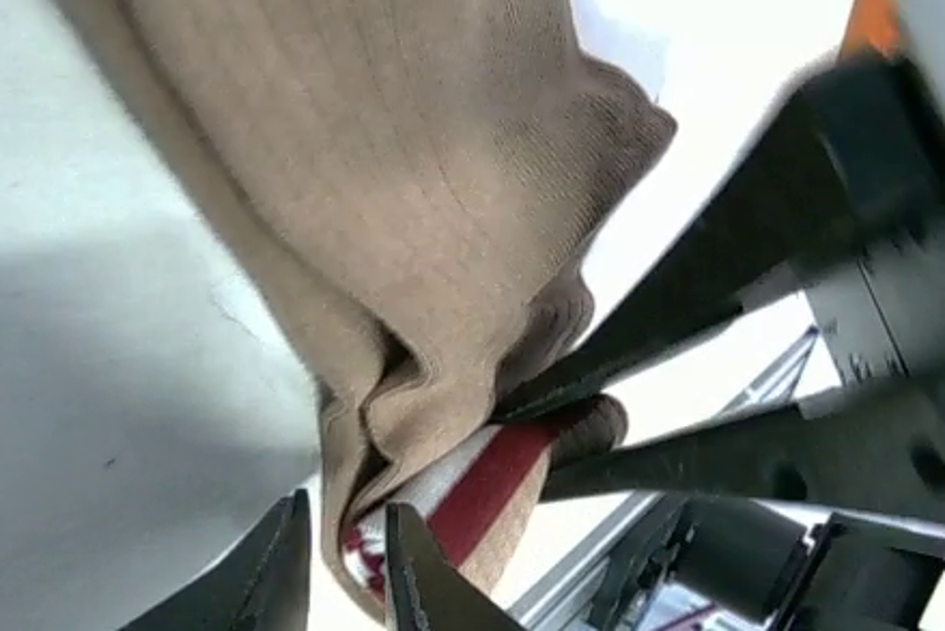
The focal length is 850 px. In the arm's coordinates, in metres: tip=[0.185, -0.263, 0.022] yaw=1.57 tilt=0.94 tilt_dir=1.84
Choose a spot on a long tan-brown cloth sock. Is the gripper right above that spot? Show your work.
Long tan-brown cloth sock: at (362, 82)
Where the gripper would land: (283, 481)
Error right in the picture ≈ 0.017 m
Error up in the picture ≈ 0.068 m
Picture right, in the arm's axes = (cos(yaw), sin(yaw)) = (cos(1.57), sin(1.57)) = (0.001, 1.000)
Picture up, in the arm's axes = (-sin(yaw), cos(yaw)) = (-1.000, 0.001)
Move = error right × picture right + error up × picture up = 0.017 × (0.001, 1.000) + 0.068 × (-1.000, 0.001) = (-0.068, 0.017) m
Goal = tip + move = (0.185, -0.263) + (-0.068, 0.017) = (0.117, -0.246) m
Distance to move = √((-0.068)² + 0.017²) = 0.070 m
Lined up (within 0.02 m)? 0.070 ≥ 0.02, so no
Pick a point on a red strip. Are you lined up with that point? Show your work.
Red strip: at (461, 520)
Where the gripper would land: (283, 481)
Error right in the picture ≈ 0.022 m
Error up in the picture ≈ -0.012 m
Picture right, in the arm's axes = (cos(yaw), sin(yaw)) = (cos(1.57), sin(1.57)) = (0.001, 1.000)
Picture up, in the arm's axes = (-sin(yaw), cos(yaw)) = (-1.000, 0.001)
Move = error right × picture right + error up × picture up = 0.022 × (0.001, 1.000) + (-0.012) × (-1.000, 0.001) = (0.012, 0.022) m
Goal = tip + move = (0.185, -0.263) + (0.012, 0.022) = (0.197, -0.241) m
Distance to move = √(0.012² + 0.022²) = 0.025 m
Lined up (within 0.02 m)? 0.025 ≥ 0.02, so no
